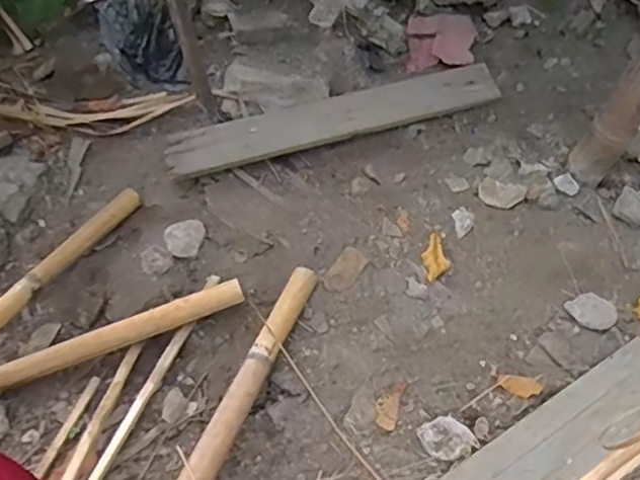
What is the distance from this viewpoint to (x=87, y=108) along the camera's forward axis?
1170 mm

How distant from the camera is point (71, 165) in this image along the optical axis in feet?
3.575

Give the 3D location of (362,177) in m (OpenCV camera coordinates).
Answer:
(0.072, -0.106, 1.038)

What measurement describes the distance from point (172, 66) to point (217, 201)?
34.0 cm

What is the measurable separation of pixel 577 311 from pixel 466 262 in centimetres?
17.8

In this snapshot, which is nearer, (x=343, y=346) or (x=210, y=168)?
(x=343, y=346)

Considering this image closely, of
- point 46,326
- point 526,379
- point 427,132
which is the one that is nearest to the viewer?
point 526,379

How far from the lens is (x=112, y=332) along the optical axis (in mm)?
888

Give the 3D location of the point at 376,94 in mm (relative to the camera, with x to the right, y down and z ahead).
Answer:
(103, -266, 1120)

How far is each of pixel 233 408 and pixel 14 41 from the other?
902mm

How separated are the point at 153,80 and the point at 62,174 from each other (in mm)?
261

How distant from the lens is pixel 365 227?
3.259ft

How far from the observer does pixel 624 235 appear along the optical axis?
952mm

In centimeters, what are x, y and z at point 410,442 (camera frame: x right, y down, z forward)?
(12.2, 27.1, 81.9)

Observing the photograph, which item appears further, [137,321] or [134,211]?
[134,211]

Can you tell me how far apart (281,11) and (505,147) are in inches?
19.98

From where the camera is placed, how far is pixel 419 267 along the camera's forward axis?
37.30 inches

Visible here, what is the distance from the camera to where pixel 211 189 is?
3.442 ft

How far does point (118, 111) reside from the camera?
1.161 meters

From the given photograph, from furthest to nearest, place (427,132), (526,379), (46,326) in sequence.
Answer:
1. (427,132)
2. (46,326)
3. (526,379)

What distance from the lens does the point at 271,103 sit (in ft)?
3.566

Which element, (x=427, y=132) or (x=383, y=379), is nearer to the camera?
(x=383, y=379)

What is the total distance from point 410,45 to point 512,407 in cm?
69.8
